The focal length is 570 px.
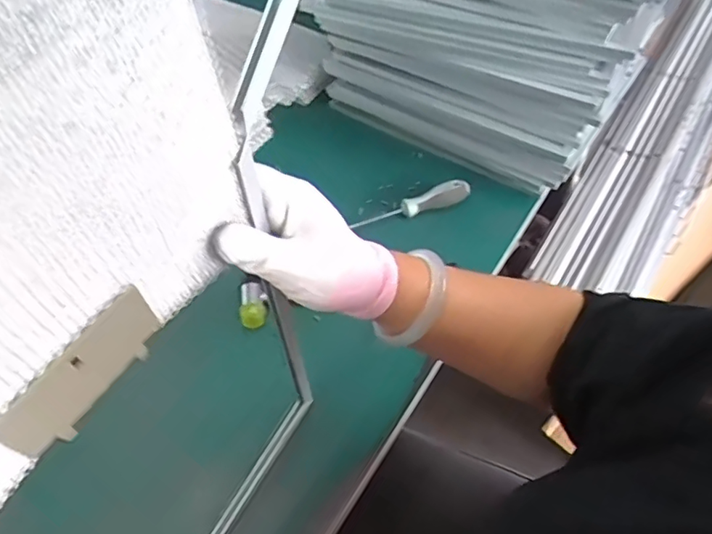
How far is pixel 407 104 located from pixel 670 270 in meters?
0.876

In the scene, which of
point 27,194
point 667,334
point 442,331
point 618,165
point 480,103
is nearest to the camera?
point 27,194

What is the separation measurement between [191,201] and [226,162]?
29 millimetres

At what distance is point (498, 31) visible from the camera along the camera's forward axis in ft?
1.919

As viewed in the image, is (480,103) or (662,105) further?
(662,105)

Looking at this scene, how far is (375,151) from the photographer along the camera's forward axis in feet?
2.691

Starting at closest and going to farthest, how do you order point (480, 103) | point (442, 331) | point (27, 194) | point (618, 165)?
1. point (27, 194)
2. point (442, 331)
3. point (480, 103)
4. point (618, 165)

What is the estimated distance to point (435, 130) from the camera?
72.9cm

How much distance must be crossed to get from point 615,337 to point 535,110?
336 mm

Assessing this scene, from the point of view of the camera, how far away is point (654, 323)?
359 mm

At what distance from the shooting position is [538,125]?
0.642 meters

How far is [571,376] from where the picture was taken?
392 mm

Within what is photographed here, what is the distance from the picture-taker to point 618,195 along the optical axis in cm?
108.4

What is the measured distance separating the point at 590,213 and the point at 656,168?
165mm

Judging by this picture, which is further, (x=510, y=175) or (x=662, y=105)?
(x=662, y=105)

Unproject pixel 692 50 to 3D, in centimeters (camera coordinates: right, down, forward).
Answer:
(103.2, -66.4, 169.3)

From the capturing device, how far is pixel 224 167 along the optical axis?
29.7 cm

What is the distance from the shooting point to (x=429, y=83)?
66.9 centimetres

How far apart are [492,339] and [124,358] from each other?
0.839 ft

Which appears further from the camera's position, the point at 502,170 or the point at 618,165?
the point at 618,165

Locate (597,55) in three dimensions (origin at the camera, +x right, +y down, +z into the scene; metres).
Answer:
(0.251, -0.220, 0.578)

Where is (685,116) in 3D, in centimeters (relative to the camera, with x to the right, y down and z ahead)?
(62.4, -28.5, 104.6)

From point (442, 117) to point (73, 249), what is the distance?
0.519 meters
